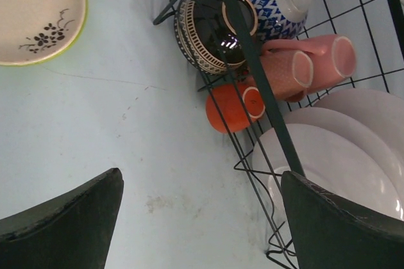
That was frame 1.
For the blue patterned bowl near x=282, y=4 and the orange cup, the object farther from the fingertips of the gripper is the blue patterned bowl.
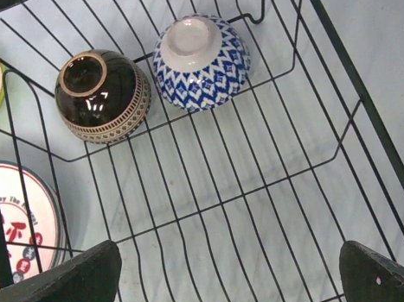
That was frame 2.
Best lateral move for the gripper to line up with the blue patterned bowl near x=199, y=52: left.
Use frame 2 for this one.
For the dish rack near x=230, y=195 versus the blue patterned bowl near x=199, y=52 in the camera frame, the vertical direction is down.
